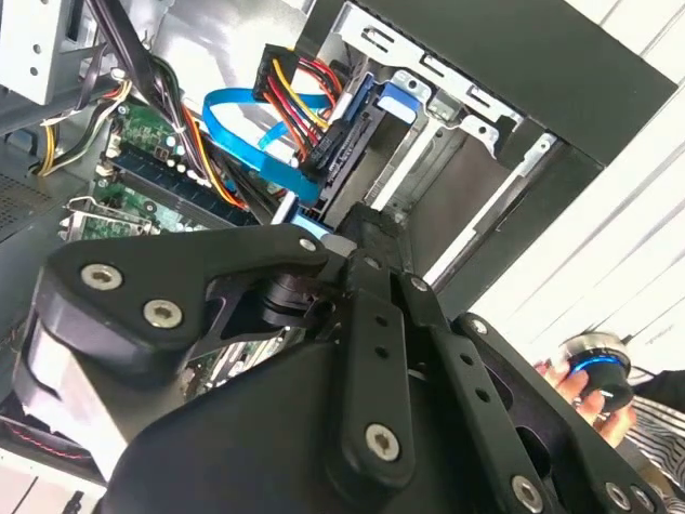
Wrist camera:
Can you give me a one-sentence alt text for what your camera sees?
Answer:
A black robotic gripper reaches into an open computer case full of cables and circuit boards, while a person's hand holds a round device nearby.
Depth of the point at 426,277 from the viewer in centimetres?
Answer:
21.3
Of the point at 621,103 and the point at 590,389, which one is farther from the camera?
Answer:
point at 590,389
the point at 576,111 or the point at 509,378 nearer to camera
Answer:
point at 509,378
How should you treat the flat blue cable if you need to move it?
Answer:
Gently, without yanking or sharply creasing it
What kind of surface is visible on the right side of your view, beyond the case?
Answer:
White, with thin parallel lines
